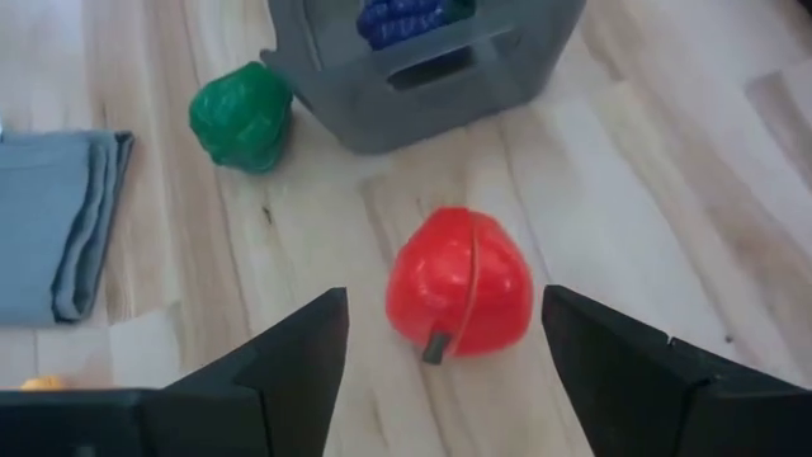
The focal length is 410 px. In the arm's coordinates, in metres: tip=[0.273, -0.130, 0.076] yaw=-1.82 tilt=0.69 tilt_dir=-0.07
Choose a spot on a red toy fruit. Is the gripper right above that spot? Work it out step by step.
Red toy fruit: at (461, 281)
Going straight down, the gripper lands at: (453, 318)
Offset right in the picture ≈ 0.004 m
Offset up in the picture ≈ 0.012 m
Picture right, in the arm's axes = (cos(yaw), sin(yaw)) = (cos(-1.82), sin(-1.82)) = (-0.247, -0.969)
Picture up, in the arm's axes = (-sin(yaw), cos(yaw)) = (0.969, -0.247)
Move = offset right × picture right + offset up × picture up = 0.004 × (-0.247, -0.969) + 0.012 × (0.969, -0.247) = (0.011, -0.007) m
Target = tip + move = (0.273, -0.130) + (0.011, -0.007) = (0.284, -0.137) m
Length of the move = √(0.011² + (-0.007)²) = 0.013 m
Lined up (within 0.02 m)? 0.013 < 0.02, so yes
